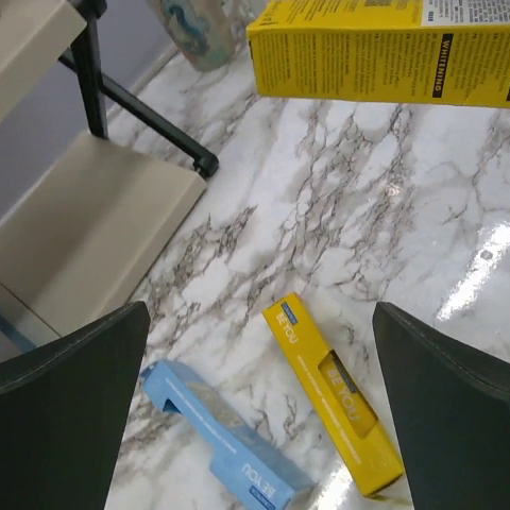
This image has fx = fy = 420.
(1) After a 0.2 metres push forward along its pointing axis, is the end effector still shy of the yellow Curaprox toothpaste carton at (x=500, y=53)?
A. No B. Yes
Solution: A
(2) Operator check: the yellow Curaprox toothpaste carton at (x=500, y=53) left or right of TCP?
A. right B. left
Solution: A
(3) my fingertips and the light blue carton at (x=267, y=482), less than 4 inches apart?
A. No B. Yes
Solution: A
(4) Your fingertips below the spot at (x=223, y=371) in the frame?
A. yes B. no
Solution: B
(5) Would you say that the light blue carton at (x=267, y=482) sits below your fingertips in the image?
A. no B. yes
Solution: B
